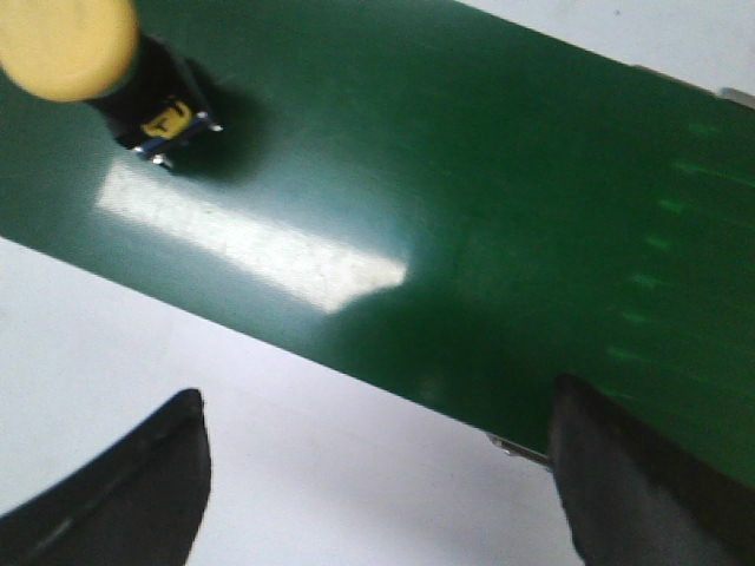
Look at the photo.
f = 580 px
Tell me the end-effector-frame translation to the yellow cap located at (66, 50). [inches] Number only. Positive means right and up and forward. (-3.0, 2.8, 2.0)
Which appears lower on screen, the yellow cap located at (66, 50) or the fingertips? the fingertips
